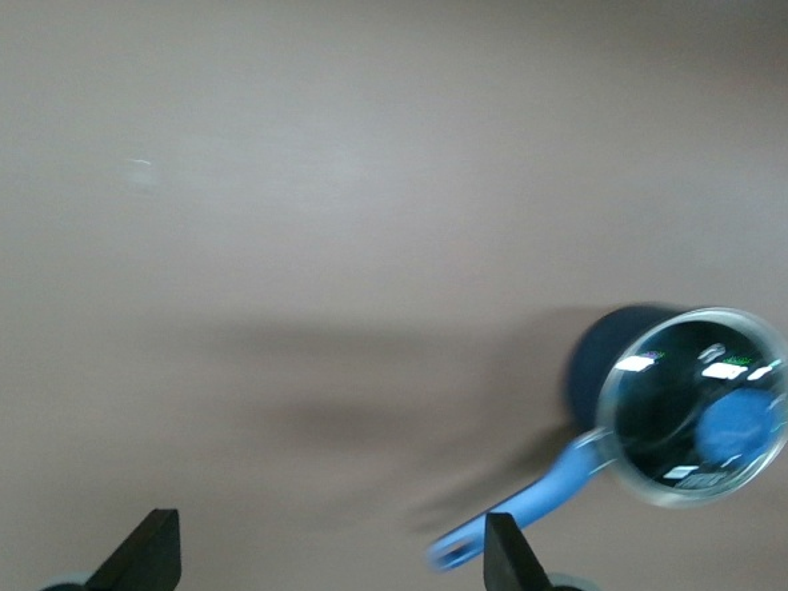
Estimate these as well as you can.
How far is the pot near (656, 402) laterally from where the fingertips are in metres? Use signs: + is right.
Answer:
0.245
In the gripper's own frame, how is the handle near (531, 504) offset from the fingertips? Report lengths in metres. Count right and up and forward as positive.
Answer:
(0.146, -0.109, 0.254)
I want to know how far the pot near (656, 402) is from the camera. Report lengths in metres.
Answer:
0.417
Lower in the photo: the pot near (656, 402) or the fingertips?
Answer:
The fingertips
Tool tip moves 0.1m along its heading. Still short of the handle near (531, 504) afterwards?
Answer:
Yep
